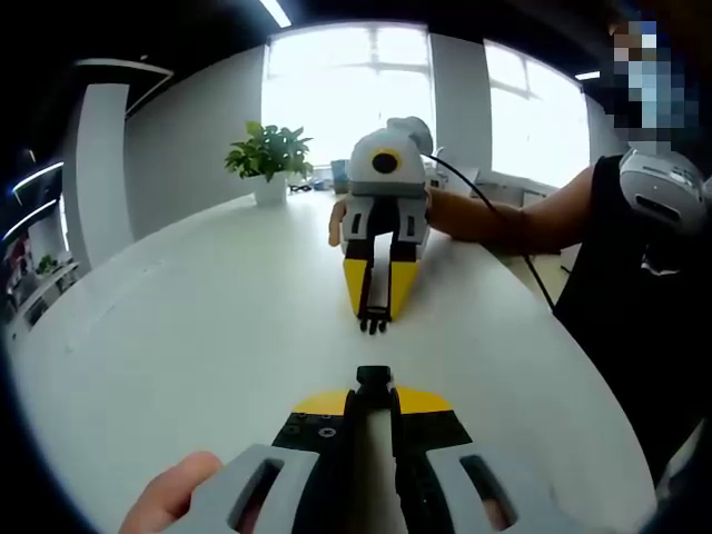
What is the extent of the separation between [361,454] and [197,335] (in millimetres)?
160

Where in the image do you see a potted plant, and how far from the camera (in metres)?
[267,156], 0.737 metres

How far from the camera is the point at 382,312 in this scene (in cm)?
18.3

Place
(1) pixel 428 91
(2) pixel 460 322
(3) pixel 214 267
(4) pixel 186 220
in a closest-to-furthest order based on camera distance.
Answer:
1. (2) pixel 460 322
2. (3) pixel 214 267
3. (4) pixel 186 220
4. (1) pixel 428 91

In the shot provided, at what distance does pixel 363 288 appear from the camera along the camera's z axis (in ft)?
0.615

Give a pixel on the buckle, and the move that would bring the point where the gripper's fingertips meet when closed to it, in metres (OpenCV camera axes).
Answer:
[373, 377], offset (0.006, 0.003, -0.005)

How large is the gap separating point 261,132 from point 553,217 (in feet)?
3.253

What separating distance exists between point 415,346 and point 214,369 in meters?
0.137

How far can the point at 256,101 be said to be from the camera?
1.725m

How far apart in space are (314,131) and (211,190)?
129.6cm

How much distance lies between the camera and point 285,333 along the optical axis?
0.537ft

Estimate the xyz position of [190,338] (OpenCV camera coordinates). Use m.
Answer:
(-0.147, 0.050, 0.152)

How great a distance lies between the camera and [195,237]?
0.477 metres

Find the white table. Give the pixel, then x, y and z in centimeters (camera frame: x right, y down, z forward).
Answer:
[199, 334], at (-14.0, 4.7, 15.8)

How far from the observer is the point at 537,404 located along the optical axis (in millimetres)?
95

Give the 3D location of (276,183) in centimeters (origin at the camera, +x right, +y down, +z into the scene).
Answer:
(-35.4, -37.6, 82.4)

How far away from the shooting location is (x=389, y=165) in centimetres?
17.6

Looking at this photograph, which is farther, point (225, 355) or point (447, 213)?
point (447, 213)

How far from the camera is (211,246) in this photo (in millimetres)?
390

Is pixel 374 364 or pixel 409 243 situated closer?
pixel 374 364
